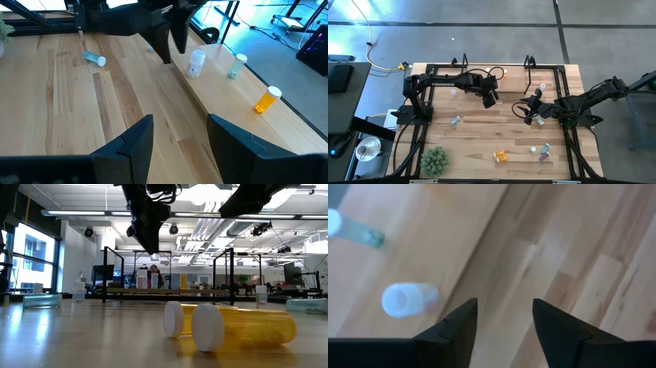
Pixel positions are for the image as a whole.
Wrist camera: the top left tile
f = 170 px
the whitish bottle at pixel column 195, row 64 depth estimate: 381 millimeters
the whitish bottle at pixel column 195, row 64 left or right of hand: right
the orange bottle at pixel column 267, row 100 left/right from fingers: right 188 millimeters
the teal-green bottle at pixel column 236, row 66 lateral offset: right 157 millimeters
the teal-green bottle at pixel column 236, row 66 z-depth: 403 millimeters
